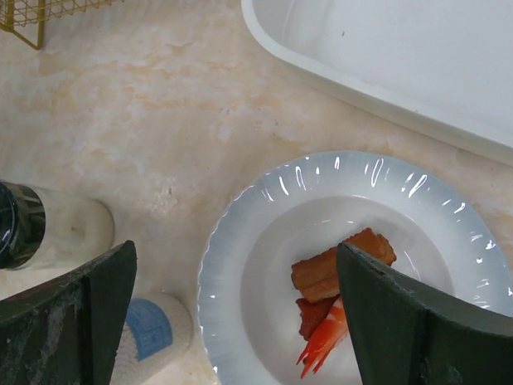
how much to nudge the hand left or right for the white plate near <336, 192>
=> Right: 2.8 in
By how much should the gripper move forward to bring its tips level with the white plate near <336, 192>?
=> 3.7 in
